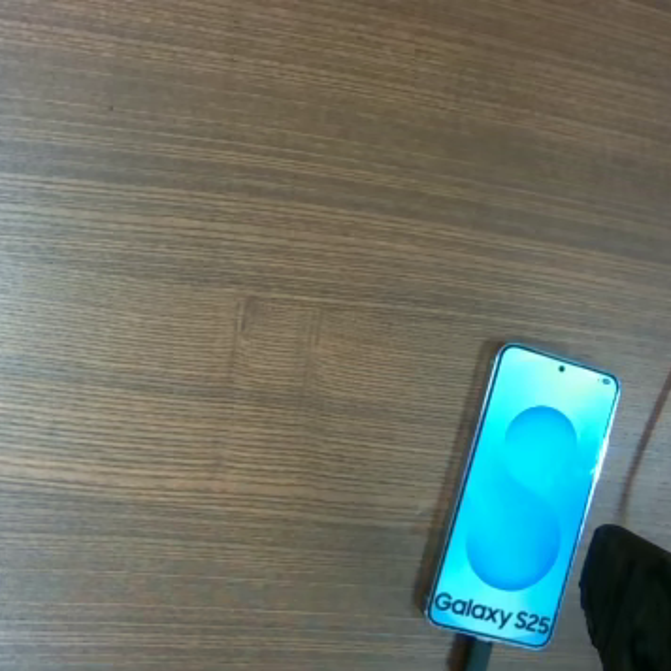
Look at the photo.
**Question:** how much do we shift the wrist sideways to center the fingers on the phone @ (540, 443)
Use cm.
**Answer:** right: 12.5 centimeters

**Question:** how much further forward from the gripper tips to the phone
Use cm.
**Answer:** about 18.5 centimeters

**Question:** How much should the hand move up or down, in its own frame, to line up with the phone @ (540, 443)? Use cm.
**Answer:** down: 11.1 centimeters

